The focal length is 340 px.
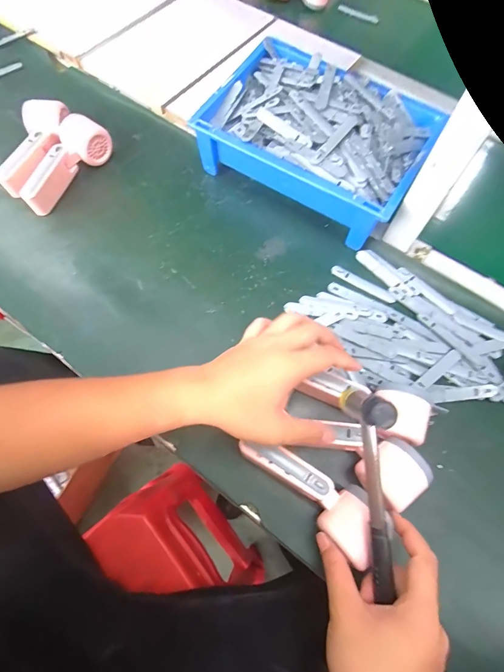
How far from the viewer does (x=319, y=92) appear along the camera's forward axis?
47.5cm

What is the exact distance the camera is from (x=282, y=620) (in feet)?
1.29

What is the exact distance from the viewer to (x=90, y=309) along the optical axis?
45.9cm

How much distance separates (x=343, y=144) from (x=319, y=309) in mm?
218

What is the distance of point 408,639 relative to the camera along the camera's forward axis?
0.25 m

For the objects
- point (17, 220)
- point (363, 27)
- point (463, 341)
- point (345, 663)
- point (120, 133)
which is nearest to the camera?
point (345, 663)

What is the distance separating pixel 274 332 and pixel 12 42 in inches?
32.27

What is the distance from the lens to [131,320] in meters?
0.46

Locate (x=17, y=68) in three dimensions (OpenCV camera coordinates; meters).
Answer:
(-0.444, -0.506, 0.644)

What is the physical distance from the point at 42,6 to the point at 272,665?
162.9cm

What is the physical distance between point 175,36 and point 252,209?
19.64 inches

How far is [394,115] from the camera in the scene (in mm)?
469

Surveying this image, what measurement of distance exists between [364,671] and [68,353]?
429mm

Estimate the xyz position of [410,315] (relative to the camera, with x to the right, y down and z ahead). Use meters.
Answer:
(0.212, -0.028, 0.454)

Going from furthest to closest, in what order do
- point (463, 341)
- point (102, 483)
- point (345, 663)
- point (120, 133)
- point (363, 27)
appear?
point (102, 483) > point (363, 27) > point (120, 133) > point (463, 341) > point (345, 663)

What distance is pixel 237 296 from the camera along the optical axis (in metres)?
0.47

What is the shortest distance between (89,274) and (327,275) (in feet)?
1.10

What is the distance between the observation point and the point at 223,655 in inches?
14.53

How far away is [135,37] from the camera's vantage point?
0.67m

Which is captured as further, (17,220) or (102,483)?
(102,483)

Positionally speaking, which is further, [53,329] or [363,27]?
[363,27]

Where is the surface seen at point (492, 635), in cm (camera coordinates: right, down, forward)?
(24.9, 31.0, 35.2)

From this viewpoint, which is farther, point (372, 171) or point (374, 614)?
point (372, 171)
